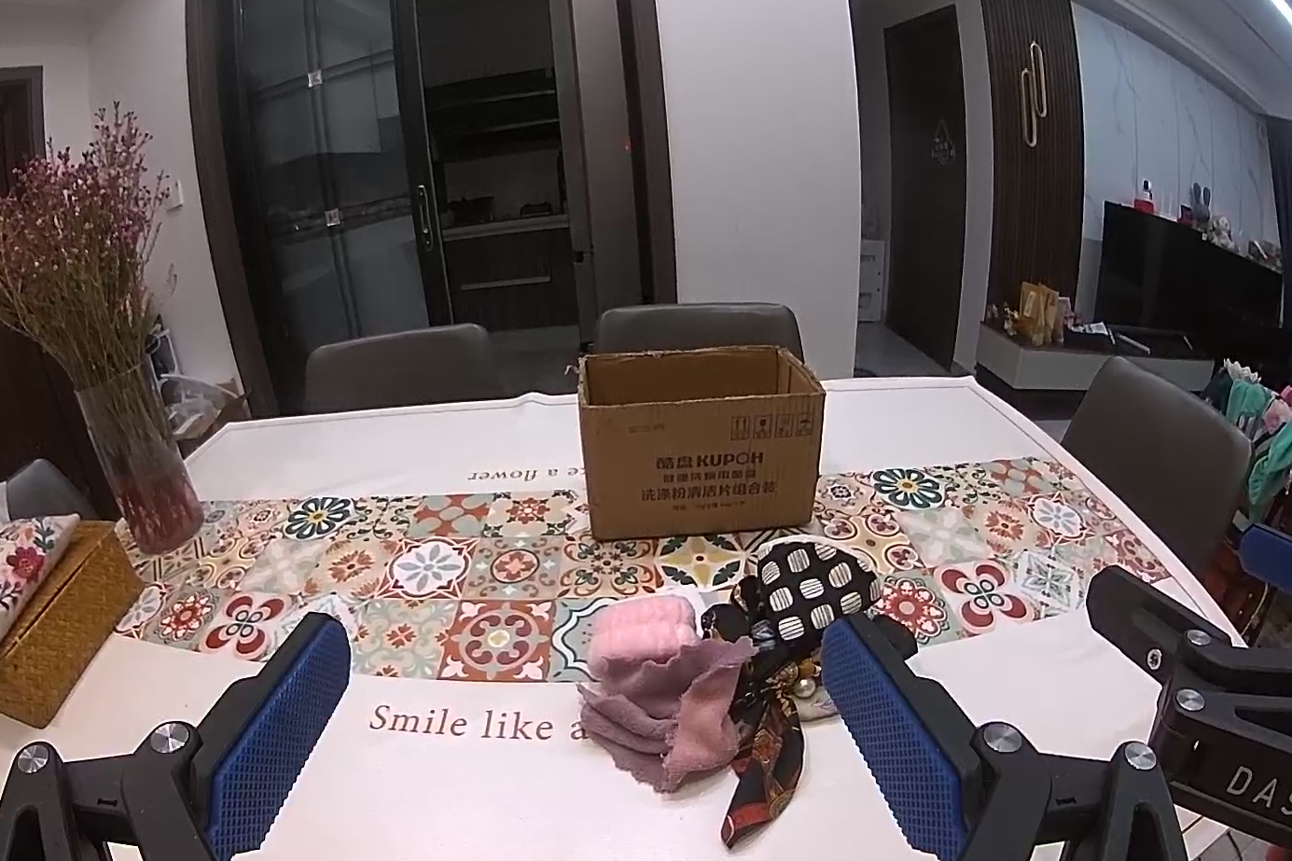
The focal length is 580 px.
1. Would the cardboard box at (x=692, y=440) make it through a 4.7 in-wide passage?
no
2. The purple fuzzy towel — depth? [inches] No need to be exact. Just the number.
14
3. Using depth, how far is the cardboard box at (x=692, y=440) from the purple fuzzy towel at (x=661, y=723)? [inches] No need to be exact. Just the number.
10
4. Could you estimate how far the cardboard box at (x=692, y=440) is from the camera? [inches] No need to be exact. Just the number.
21
